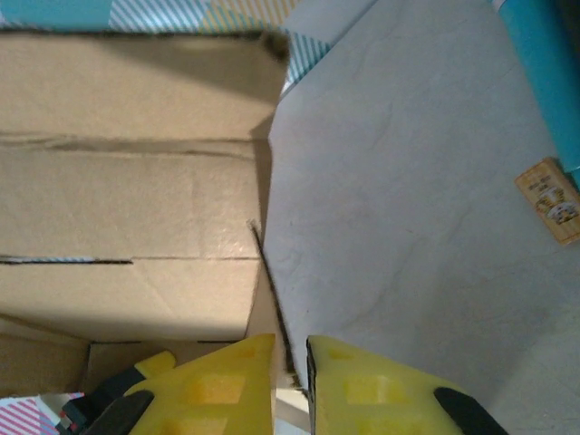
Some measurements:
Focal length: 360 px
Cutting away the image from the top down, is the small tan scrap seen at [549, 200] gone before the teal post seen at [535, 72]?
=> no
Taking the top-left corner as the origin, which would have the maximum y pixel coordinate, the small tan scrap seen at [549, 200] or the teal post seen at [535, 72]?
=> the small tan scrap
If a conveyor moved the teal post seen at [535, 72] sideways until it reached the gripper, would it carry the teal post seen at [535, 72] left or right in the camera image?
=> left
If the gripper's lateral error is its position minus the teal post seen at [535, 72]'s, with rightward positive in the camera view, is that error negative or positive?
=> negative
